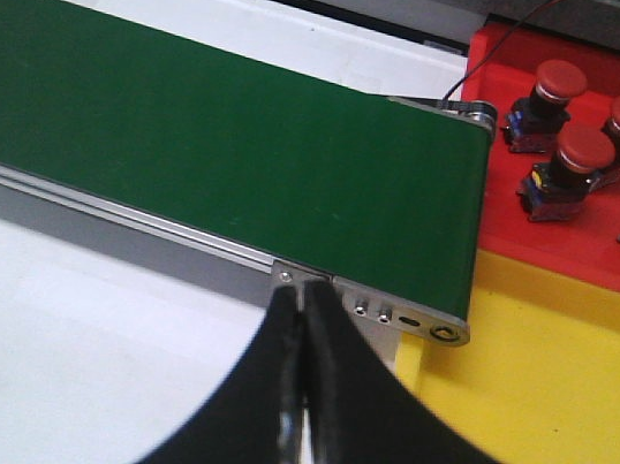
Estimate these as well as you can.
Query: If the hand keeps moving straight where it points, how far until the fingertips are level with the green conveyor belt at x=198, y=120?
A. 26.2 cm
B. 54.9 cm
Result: A
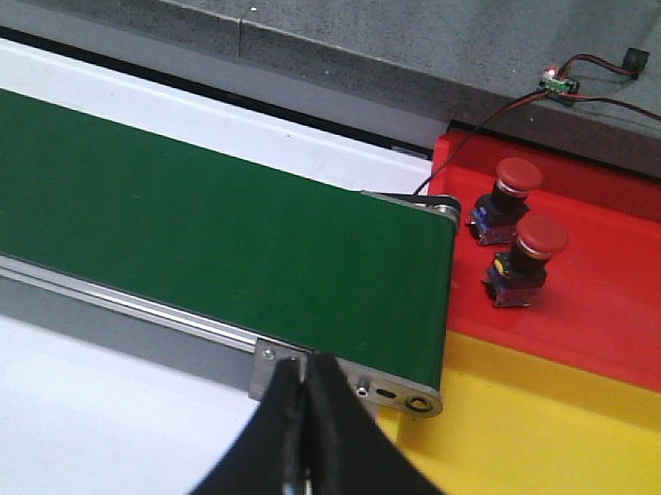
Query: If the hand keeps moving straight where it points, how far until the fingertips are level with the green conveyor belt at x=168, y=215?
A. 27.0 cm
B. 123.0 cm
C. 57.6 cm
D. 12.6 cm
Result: A
